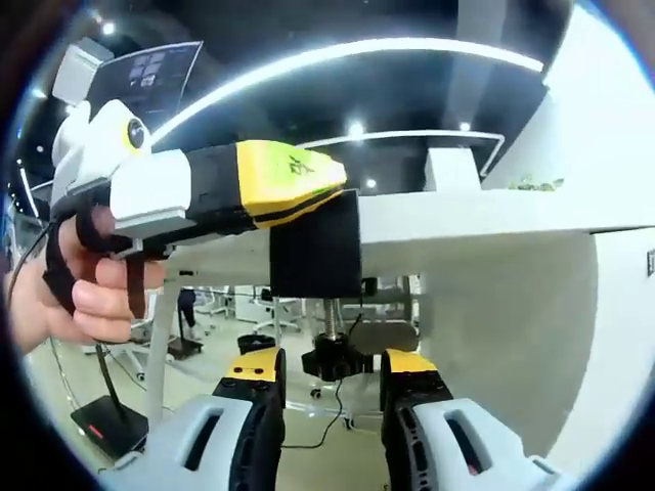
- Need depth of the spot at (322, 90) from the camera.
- About 229.7 centimetres from the camera.
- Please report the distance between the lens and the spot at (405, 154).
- The depth is 358.4 centimetres.
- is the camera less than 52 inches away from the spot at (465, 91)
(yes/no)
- no
